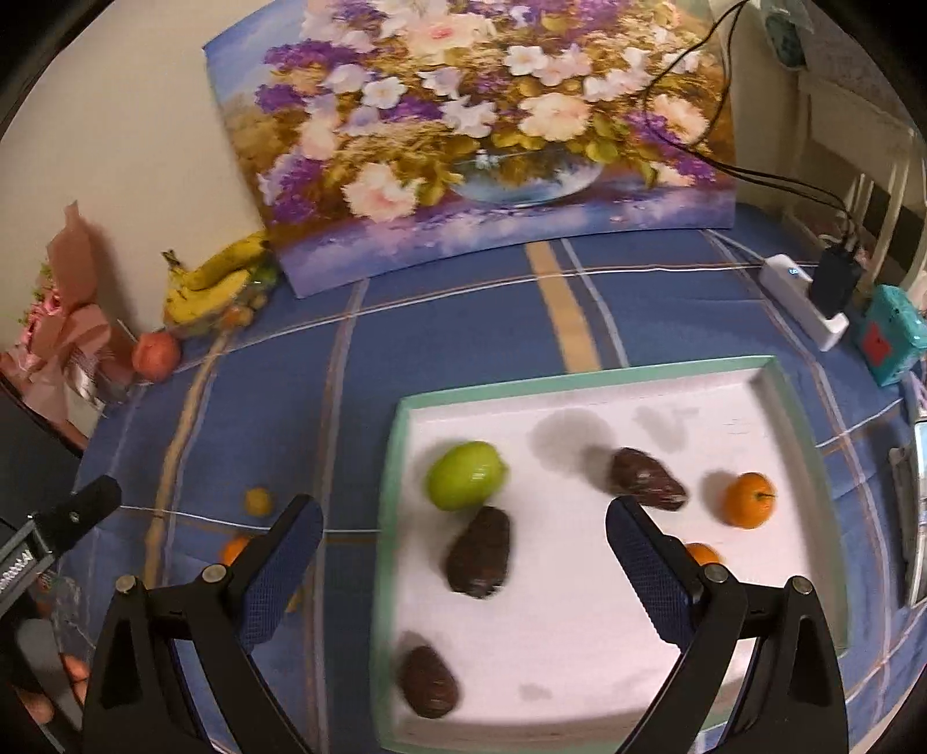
The green fruit at (468, 472) is approximately 48 mm in width.
